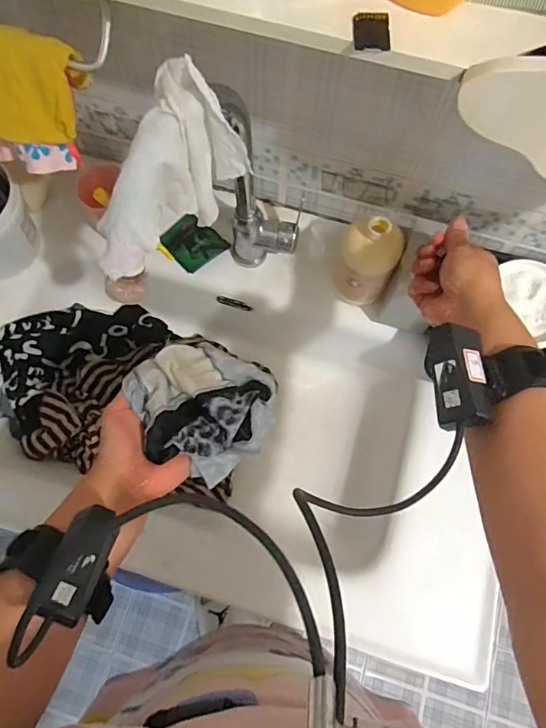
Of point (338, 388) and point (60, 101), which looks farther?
point (338, 388)

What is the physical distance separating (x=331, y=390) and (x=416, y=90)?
16.63 inches

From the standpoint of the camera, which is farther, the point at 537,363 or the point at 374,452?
the point at 374,452

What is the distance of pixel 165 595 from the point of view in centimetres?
54.9

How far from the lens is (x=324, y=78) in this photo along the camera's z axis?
45.9cm

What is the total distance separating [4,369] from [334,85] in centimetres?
53.5

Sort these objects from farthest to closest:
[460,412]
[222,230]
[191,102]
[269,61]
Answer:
1. [222,230]
2. [269,61]
3. [191,102]
4. [460,412]

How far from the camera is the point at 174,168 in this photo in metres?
0.364

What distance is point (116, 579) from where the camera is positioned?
1.780ft

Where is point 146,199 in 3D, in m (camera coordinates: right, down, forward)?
(-0.097, -0.127, 0.367)

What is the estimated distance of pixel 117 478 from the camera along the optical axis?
399 millimetres

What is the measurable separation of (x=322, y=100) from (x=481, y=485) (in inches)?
15.40

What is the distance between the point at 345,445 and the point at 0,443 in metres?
0.472

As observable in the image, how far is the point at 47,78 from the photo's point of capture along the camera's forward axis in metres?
0.391

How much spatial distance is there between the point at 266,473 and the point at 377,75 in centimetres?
53.4

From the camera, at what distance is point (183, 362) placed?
1.439 feet

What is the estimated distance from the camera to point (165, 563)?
0.560 m

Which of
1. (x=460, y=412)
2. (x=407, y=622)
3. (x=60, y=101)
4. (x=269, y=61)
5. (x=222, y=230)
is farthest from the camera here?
(x=222, y=230)

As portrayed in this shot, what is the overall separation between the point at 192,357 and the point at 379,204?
0.326 meters

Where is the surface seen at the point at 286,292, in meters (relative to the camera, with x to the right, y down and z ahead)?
(0.019, -0.100, 0.672)

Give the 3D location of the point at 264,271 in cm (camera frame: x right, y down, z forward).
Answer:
(-1.2, -13.1, 67.6)

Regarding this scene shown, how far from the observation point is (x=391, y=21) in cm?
31.7
